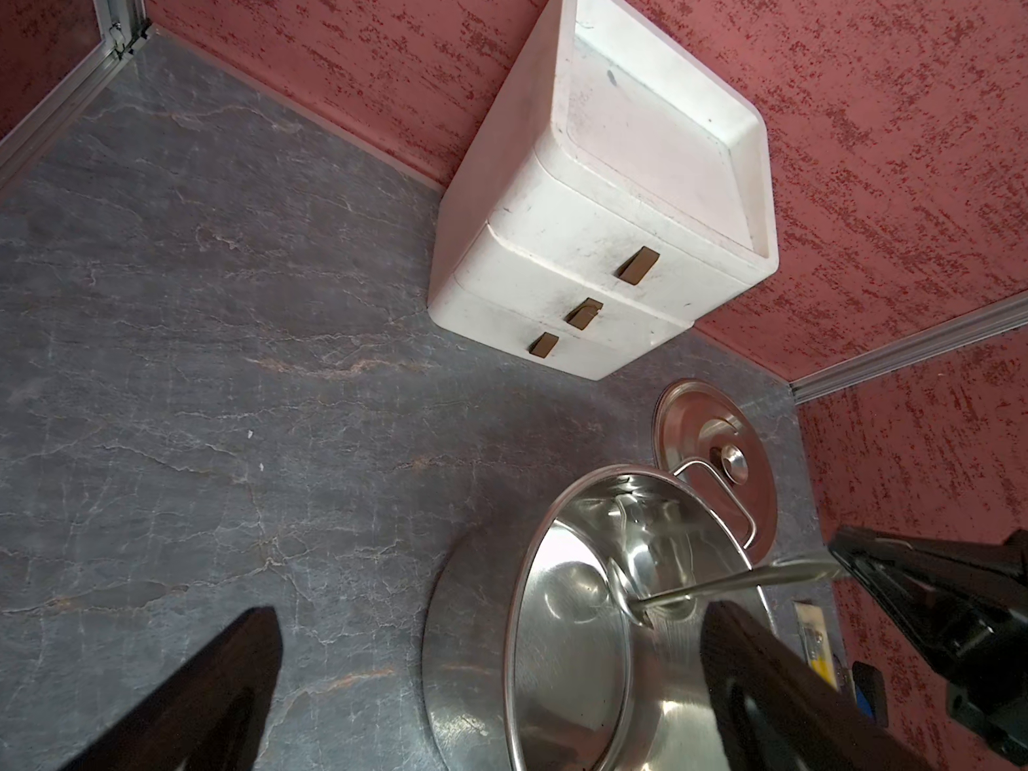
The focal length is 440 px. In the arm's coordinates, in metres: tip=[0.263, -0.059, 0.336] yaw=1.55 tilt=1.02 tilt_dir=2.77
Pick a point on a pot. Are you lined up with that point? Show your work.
Pot: at (519, 597)
Where the gripper would land, going straight down: (293, 615)
Error right in the image ≈ 0.108 m
Error up in the image ≈ 0.009 m
Image right, in the arm's axes = (cos(yaw), sin(yaw)) = (cos(1.55), sin(1.55)) = (0.021, 1.000)
Image up, in the arm's axes = (-sin(yaw), cos(yaw)) = (-1.000, 0.021)
Move = error right * image right + error up * image up = 0.108 * (0.021, 1.000) + 0.009 * (-1.000, 0.021) = (-0.007, 0.108) m
New position = tip + move = (0.263, -0.059) + (-0.007, 0.108) = (0.256, 0.049) m
Distance to move = sqrt((-0.007)^2 + 0.108^2) = 0.108 m
Lined up (within 0.02 m)? 0.108 >= 0.02, so no
